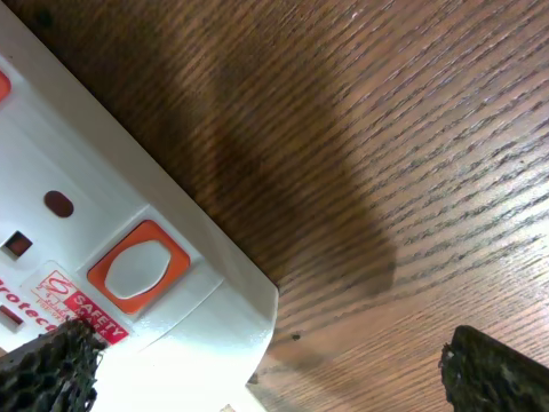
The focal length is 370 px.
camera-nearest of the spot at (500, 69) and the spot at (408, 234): the spot at (500, 69)
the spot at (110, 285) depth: 9cm
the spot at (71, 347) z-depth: 8cm
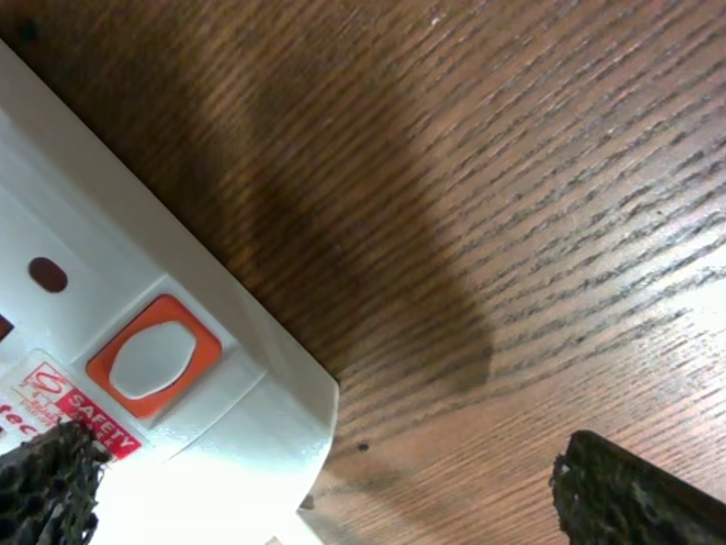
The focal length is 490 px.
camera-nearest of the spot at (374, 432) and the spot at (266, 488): the spot at (266, 488)
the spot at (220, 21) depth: 9cm
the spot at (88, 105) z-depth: 9cm
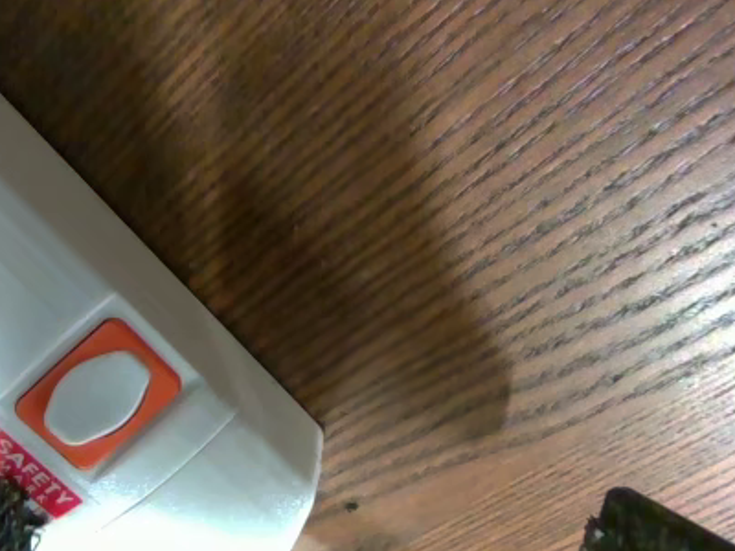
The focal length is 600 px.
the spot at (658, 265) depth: 10cm
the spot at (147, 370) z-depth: 9cm
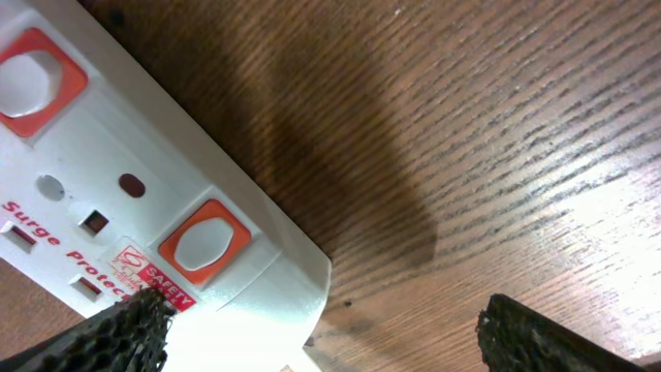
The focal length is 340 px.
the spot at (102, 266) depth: 9cm
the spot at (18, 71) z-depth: 7cm
